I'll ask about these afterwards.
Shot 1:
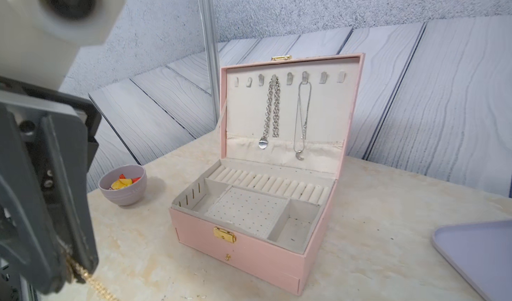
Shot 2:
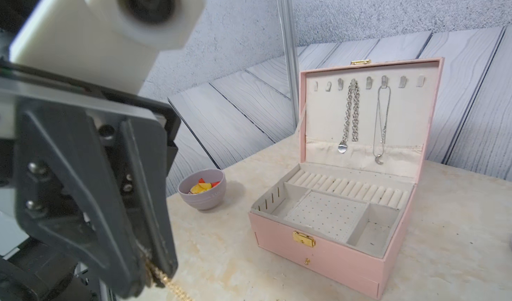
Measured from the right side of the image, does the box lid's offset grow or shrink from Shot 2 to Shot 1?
grow
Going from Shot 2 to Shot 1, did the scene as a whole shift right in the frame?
no
